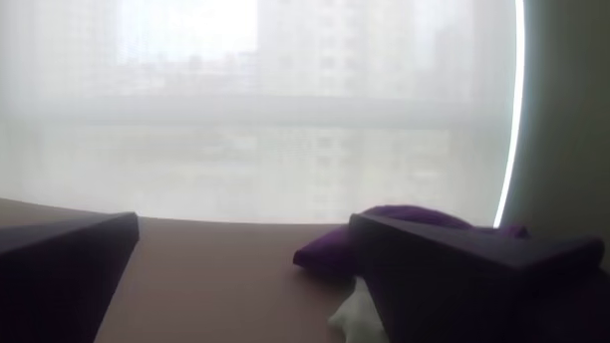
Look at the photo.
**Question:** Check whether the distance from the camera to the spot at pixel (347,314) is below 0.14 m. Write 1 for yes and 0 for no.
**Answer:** 0

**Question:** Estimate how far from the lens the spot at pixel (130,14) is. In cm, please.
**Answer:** 58.4 cm

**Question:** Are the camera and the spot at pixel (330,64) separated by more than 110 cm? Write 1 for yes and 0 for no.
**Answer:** 0

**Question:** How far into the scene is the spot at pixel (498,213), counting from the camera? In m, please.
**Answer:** 0.788 m

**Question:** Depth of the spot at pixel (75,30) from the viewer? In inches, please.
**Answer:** 22.6 in

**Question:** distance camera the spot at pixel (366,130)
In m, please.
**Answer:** 0.699 m

